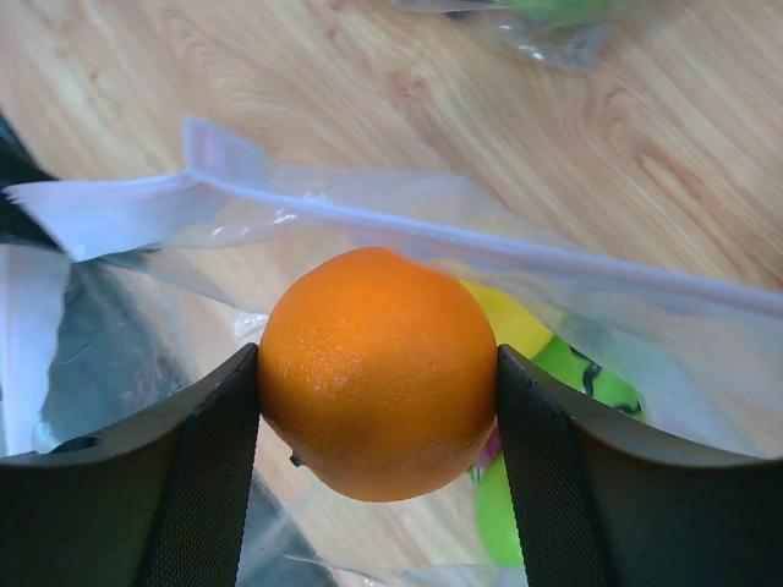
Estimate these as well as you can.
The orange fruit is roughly 64mm across.
